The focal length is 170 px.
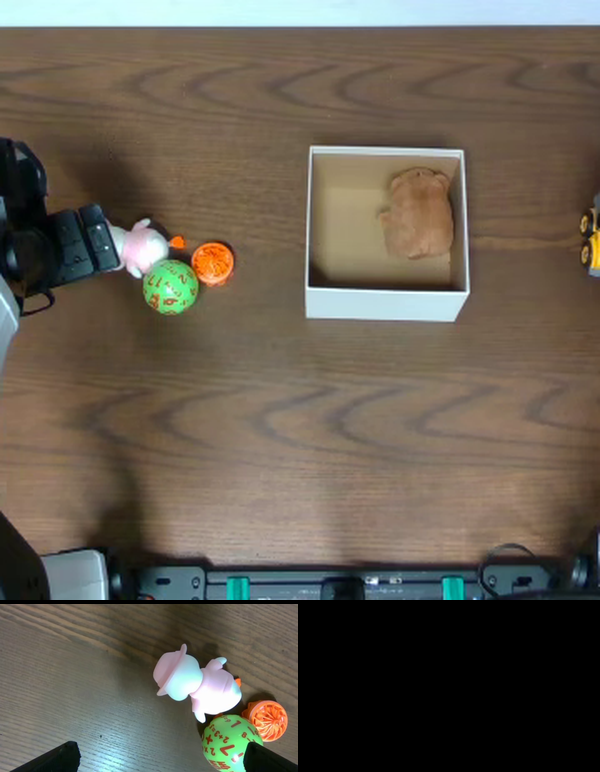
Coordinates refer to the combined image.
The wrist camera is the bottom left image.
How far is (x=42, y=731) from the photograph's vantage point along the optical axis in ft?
0.72

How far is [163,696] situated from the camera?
0.23 metres

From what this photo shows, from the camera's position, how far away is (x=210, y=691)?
0.18 metres

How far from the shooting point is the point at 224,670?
191 mm

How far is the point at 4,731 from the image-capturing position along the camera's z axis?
219 mm

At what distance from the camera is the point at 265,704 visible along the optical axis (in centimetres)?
21.0

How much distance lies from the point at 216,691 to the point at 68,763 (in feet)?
0.49

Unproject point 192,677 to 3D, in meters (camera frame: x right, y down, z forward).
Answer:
(0.046, -0.011, 0.182)

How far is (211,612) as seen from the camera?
230mm

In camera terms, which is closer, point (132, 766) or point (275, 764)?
point (275, 764)

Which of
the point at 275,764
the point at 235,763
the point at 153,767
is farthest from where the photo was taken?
the point at 153,767

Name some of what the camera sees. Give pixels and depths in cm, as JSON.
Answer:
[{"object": "rounded hat", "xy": [167, 667], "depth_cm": 18.3}, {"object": "smaller orange ribbed ball", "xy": [267, 719], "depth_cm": 20.6}]

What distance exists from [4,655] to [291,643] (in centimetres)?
37.9

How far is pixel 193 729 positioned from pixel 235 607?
0.575 ft

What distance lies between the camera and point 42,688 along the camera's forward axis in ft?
0.72

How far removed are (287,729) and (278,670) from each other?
0.279 feet

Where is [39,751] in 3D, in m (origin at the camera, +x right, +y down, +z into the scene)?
(-0.135, 0.078, 0.221)

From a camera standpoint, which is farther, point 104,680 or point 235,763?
point 104,680
